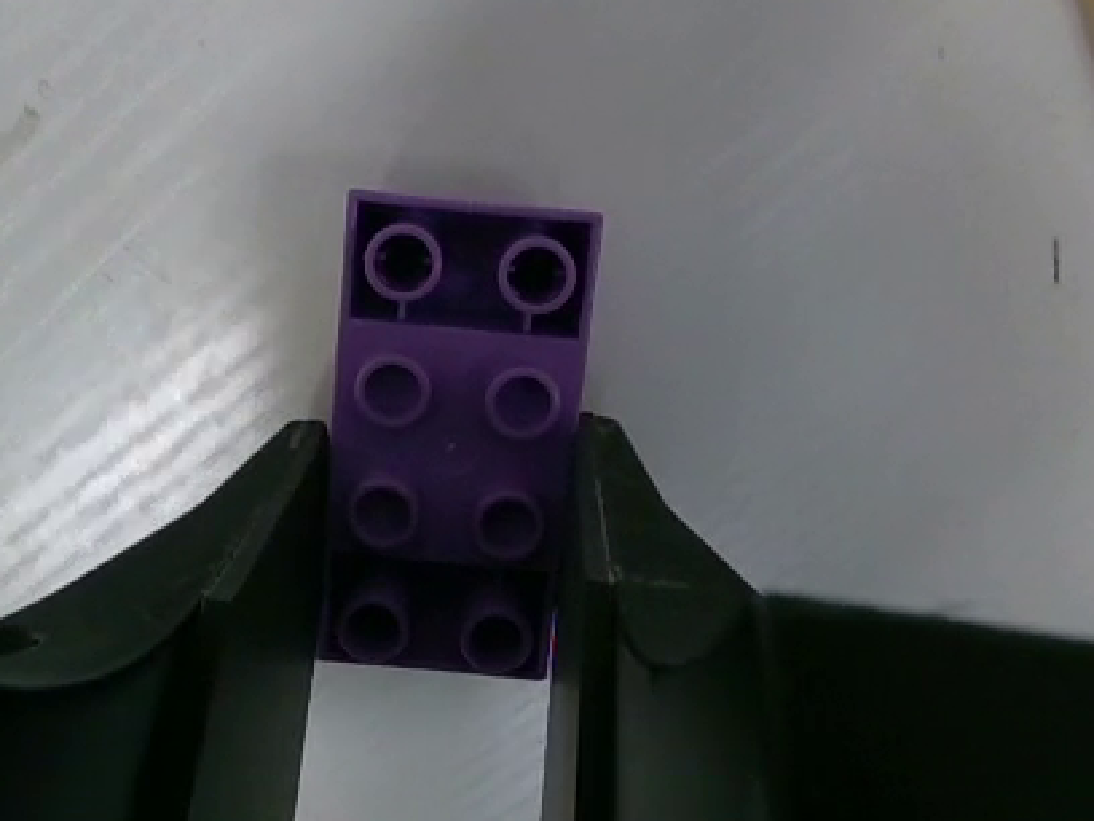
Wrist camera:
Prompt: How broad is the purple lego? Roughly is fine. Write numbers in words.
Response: Three centimetres.

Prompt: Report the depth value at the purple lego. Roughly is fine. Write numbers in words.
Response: Thirteen centimetres.

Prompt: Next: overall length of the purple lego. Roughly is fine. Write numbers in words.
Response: Six centimetres.

